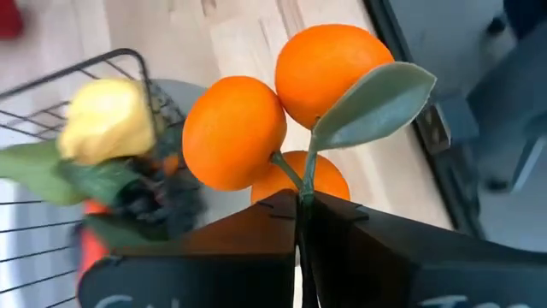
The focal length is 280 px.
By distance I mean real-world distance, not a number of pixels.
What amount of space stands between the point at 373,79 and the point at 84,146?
0.699ft

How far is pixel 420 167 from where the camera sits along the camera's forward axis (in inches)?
10.56

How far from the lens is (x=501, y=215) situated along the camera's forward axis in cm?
23.9

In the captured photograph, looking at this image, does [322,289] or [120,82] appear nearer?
[322,289]

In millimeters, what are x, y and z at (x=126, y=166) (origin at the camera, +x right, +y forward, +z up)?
(-130, 238, -8)

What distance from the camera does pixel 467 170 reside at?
0.820 ft

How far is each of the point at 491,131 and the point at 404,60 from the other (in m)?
0.11

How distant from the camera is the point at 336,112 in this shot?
0.302 ft

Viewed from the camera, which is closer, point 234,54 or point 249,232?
point 249,232

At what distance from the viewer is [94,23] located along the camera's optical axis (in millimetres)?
388

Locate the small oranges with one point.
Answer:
(279, 114)

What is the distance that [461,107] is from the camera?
23.3 cm

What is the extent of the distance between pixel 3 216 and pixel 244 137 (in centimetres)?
43.1

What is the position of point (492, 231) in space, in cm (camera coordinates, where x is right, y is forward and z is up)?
(19.0, 23.9, -6.5)

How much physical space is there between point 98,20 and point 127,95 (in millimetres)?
260

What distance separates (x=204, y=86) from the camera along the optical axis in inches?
13.46

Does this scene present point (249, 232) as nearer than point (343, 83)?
Yes

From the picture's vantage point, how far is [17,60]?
1.321 ft
